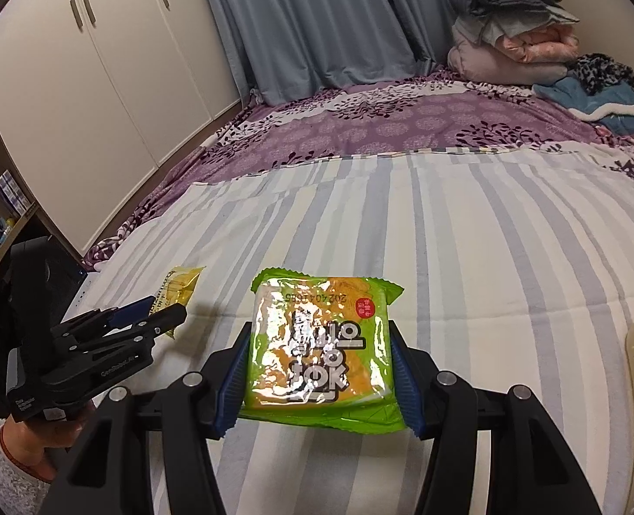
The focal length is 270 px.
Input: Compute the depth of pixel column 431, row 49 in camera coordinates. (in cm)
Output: 94.9 cm.
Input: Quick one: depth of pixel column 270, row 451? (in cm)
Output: 15.8 cm.
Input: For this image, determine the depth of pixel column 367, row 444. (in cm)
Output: 14.5 cm.
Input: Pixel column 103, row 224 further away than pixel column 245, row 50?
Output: No.
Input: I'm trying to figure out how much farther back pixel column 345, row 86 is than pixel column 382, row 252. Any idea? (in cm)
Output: 91.3 cm.
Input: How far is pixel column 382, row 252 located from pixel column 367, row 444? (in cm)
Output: 18.0 cm.
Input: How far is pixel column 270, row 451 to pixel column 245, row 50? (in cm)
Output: 161.2 cm.
